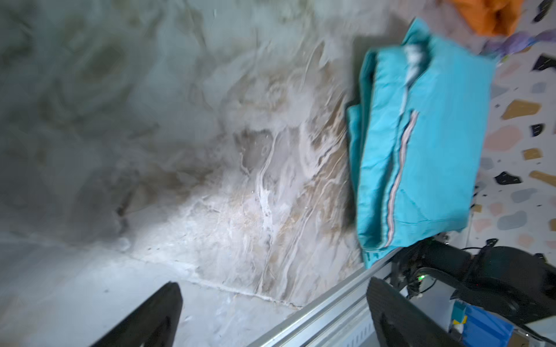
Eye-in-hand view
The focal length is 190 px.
Please give distance of the spot at pixel (390, 74) from the turquoise pants at (436, 135). In m, please.
0.149 meters
Need depth of the turquoise pants at (436, 135) from the camera. In m, please.
0.268 meters
Depth check: is the spot at pixel (207, 319) in front of the spot at pixel (425, 15) from the camera's point of view?
yep
Work out how far the spot at pixel (425, 15) is from the spot at pixel (256, 118). In m, please.
0.278 meters
For this image, determine the depth of the spot at pixel (206, 147). In m, please.
0.137 meters
Compute the norm of the vector from the spot at pixel (206, 147) to the spot at pixel (207, 319). In m, please.
0.132 meters
Tell me the distance from the camera to the spot at pixel (390, 74). In m, please.
0.180 meters
